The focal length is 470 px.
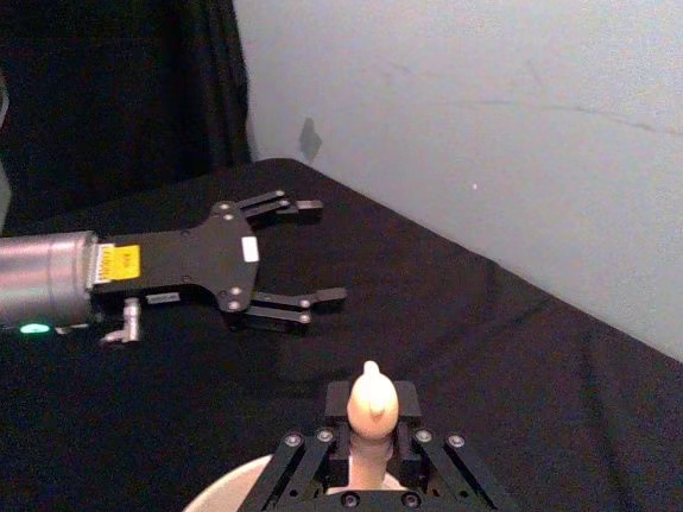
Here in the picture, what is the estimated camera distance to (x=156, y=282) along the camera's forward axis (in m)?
0.277

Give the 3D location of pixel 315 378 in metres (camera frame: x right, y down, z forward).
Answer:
(-0.021, 0.099, 0.382)

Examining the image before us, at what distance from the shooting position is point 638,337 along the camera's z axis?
1.329 ft

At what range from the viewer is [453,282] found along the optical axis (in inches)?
18.83

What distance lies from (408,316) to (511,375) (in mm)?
107

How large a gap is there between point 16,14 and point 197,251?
65.1cm

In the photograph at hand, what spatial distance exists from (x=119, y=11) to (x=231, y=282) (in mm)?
692

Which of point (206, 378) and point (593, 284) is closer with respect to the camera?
point (206, 378)

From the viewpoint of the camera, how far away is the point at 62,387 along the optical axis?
0.388 meters

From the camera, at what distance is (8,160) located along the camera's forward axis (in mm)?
750

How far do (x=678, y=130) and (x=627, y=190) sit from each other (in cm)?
5.9

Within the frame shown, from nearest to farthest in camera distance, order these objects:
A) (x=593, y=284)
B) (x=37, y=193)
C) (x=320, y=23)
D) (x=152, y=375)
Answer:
1. (x=152, y=375)
2. (x=593, y=284)
3. (x=320, y=23)
4. (x=37, y=193)

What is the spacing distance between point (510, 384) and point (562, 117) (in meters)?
0.228

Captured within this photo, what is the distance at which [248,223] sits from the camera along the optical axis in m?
0.326

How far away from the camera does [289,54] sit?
0.709 metres

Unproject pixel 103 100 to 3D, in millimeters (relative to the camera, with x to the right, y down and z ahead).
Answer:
(-405, -265, 793)

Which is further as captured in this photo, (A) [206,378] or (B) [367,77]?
(B) [367,77]

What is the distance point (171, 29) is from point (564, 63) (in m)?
0.689

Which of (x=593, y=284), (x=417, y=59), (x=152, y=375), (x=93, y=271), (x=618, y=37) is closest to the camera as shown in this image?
(x=93, y=271)

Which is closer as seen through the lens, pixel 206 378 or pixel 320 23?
pixel 206 378

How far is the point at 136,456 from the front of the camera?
0.330m

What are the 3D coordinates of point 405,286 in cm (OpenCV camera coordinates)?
(6.6, 3.2, 47.9)

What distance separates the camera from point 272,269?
52.6cm
